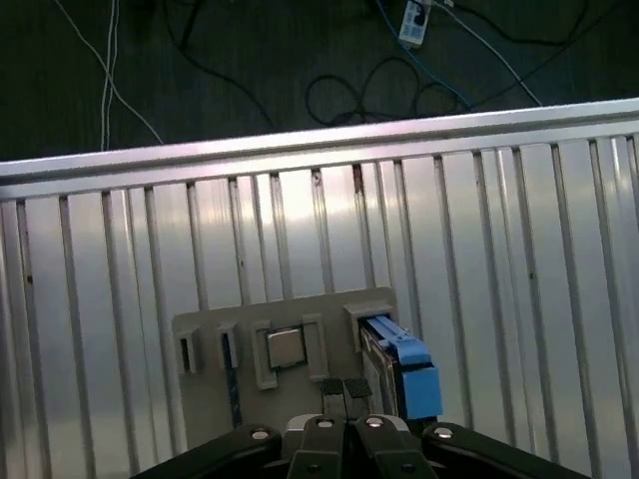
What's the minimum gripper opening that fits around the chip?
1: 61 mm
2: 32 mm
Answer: 2
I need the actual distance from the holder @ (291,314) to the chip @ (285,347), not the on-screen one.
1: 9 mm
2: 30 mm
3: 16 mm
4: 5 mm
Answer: 2
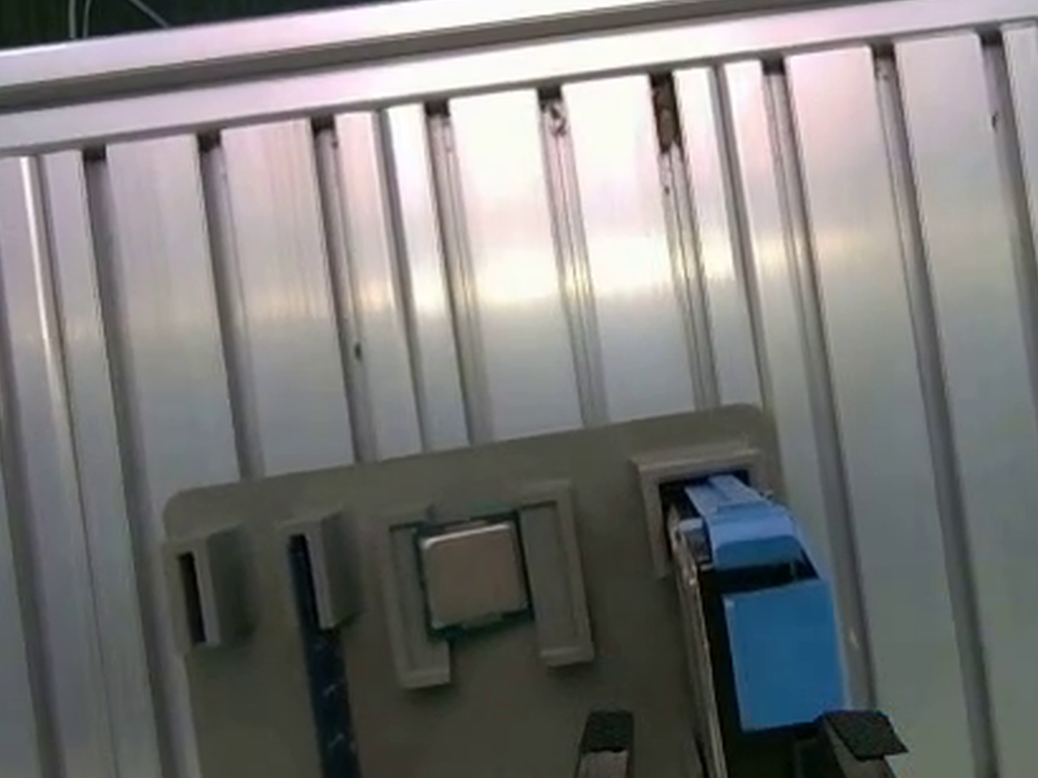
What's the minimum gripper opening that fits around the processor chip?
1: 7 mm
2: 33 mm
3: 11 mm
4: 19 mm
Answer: 2
